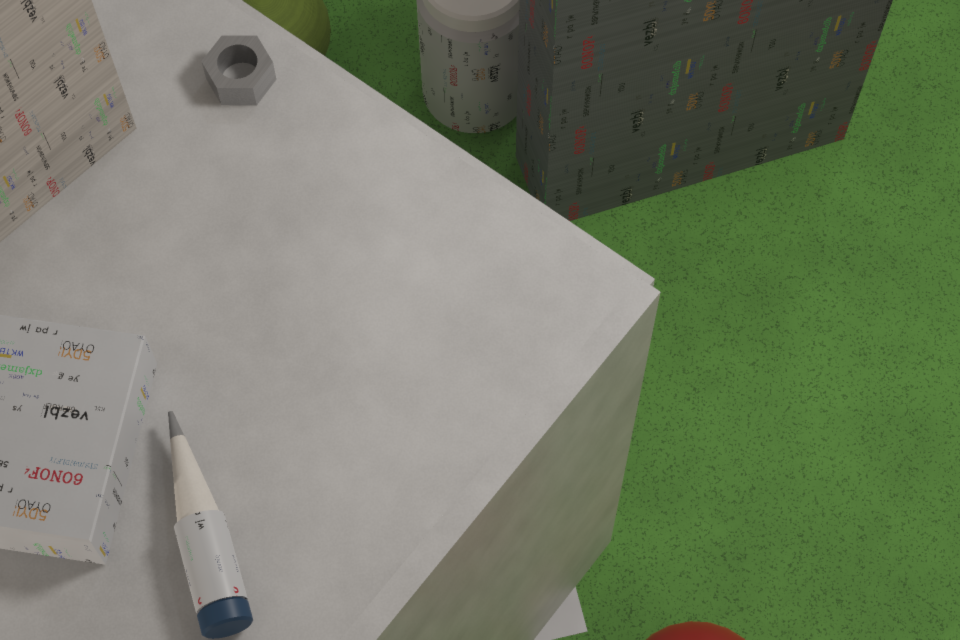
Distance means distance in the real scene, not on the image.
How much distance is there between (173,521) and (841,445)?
477 mm

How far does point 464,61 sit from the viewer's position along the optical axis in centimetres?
102.0

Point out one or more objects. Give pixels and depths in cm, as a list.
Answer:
- nut (235, 54): 73.6 cm

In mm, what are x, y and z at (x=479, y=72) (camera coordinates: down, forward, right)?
(-145, 1030, 0)

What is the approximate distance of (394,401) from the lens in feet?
2.22

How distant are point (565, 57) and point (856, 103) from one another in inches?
9.37

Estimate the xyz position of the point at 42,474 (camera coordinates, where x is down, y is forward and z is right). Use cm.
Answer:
(5.6, 63.6, -15.8)

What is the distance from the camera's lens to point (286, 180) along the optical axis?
71.8 cm

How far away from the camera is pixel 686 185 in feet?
3.54

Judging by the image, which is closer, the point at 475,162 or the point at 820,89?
the point at 475,162

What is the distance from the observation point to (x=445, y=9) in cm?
98.7

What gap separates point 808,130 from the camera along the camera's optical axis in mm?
1067

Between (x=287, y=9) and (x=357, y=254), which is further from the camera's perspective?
(x=287, y=9)

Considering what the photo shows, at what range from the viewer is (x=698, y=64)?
953 millimetres

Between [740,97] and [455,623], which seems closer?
[455,623]

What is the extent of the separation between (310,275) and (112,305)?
0.258ft

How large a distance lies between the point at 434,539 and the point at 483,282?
10.8 cm

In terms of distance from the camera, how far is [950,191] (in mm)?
1079
